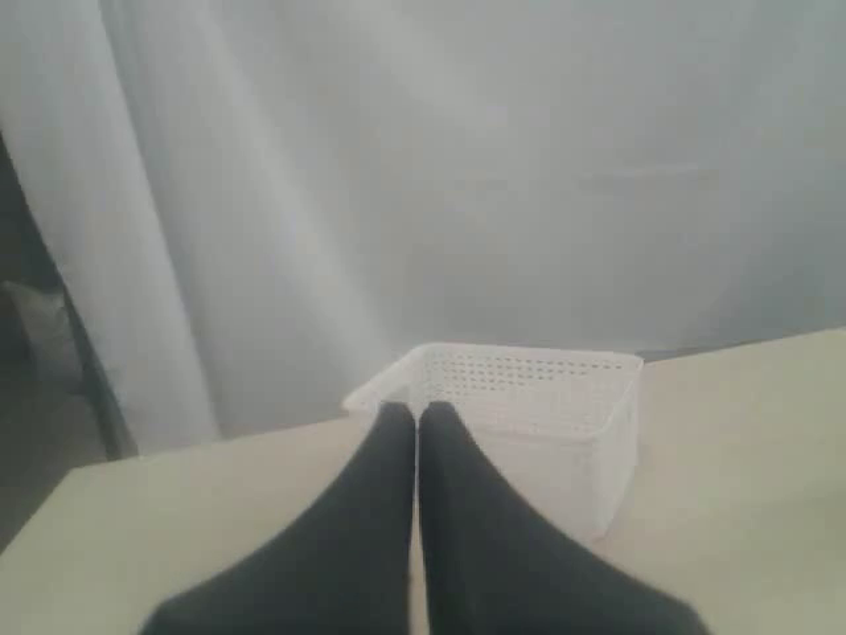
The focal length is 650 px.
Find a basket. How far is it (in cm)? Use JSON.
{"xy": [528, 397], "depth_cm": 64.2}
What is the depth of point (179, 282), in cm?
87.1
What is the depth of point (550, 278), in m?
1.034
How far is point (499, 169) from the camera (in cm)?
97.7
